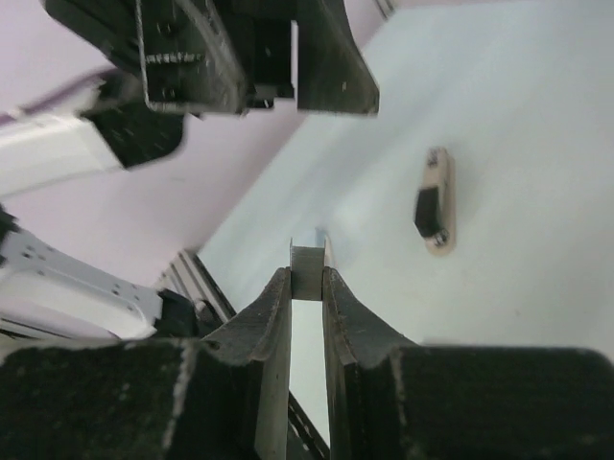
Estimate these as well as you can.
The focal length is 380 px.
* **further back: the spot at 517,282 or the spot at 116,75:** spot at 517,282
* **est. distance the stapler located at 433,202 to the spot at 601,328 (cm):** 20
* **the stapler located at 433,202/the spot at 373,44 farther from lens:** spot at 373,44
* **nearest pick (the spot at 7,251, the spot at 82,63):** spot at 7,251
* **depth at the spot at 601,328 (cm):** 33
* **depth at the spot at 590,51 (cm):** 48
